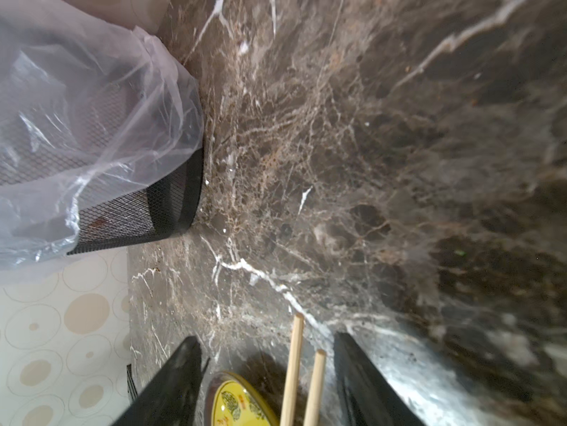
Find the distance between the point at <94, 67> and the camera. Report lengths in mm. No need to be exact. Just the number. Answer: 163
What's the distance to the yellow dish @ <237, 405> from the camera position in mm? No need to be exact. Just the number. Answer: 186
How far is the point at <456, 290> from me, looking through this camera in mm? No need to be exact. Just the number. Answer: 89
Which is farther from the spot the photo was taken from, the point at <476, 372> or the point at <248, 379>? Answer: point at <248, 379>
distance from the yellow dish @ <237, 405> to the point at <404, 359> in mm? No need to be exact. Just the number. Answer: 147
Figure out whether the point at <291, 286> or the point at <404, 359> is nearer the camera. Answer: point at <404, 359>
